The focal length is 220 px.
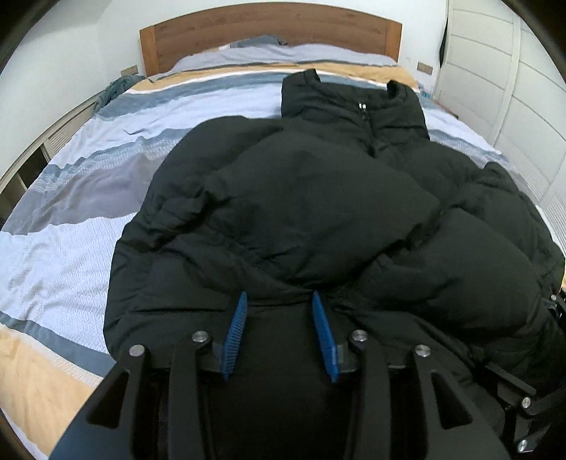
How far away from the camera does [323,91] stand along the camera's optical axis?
298 mm

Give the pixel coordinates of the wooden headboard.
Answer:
(268, 32)

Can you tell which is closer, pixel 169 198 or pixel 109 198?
pixel 169 198

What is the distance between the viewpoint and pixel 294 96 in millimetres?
322

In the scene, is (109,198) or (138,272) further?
(109,198)

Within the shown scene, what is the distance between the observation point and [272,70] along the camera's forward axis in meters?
0.790

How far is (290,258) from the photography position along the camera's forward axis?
0.363 feet

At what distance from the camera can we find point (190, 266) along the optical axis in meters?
0.117

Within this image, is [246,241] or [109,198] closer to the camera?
[246,241]

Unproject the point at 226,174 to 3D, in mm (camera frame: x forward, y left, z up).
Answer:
(122, 33, 38)

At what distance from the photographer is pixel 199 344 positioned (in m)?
0.067

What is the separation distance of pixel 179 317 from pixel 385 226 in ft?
0.370

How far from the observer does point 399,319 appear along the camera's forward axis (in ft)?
0.296

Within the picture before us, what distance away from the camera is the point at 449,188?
208mm

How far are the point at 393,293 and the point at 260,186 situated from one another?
89 mm

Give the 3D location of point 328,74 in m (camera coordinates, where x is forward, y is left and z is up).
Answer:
(0.805, -0.223, 0.783)

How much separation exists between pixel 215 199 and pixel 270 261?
0.153ft

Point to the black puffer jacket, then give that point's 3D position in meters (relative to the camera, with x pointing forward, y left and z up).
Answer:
[301,197], at (0.112, -0.010, 0.021)

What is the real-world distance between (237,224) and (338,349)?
0.266 ft

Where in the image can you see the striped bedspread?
(71, 219)
